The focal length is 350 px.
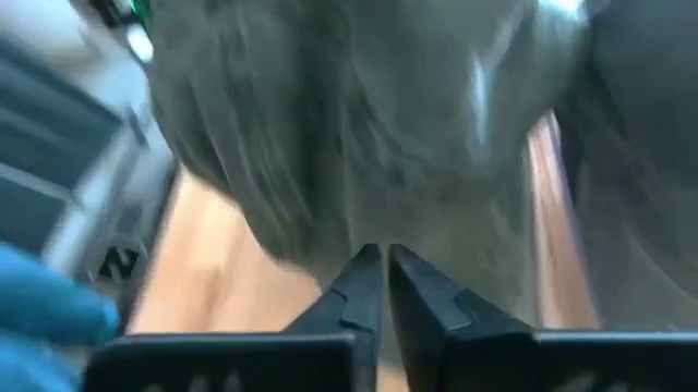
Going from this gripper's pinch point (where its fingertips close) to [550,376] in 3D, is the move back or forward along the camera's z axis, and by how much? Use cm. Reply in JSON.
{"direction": "back", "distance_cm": 7.4}

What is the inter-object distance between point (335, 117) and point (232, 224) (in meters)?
0.243

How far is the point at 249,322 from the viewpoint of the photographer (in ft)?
0.930

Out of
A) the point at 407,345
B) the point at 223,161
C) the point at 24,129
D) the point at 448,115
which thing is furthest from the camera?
the point at 24,129

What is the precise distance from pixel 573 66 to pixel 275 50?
10.0 centimetres

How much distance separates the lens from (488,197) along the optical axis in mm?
125

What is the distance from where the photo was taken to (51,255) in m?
1.836

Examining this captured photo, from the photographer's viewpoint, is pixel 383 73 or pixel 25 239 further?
pixel 25 239

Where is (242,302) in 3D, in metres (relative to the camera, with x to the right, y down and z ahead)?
(-0.094, 0.090, 0.293)

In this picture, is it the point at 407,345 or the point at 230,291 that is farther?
the point at 230,291

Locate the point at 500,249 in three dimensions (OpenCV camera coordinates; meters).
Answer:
(0.055, 0.021, 0.133)

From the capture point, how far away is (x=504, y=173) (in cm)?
12.2

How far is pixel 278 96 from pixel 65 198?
2432 mm

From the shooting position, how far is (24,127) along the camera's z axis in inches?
67.93

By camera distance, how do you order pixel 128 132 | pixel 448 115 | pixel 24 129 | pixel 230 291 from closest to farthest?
pixel 448 115, pixel 230 291, pixel 24 129, pixel 128 132

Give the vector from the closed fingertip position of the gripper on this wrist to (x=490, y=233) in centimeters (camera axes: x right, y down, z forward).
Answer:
(4.0, -0.4, 2.2)

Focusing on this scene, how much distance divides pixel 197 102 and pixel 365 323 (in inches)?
4.28

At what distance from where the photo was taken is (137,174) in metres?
1.866

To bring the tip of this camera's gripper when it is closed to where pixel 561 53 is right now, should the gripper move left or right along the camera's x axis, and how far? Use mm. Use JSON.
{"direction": "right", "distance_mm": 56}

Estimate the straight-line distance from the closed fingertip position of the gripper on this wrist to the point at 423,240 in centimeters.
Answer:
2.8

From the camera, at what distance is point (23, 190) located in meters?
1.775

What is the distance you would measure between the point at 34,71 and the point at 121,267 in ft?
6.673

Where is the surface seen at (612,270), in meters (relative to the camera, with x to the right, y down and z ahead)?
(0.114, 0.033, 0.154)

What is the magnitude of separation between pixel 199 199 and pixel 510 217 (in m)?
0.321

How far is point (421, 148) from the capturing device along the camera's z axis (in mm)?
114

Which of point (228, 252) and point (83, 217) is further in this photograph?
point (83, 217)

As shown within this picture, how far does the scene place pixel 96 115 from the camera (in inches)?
78.87
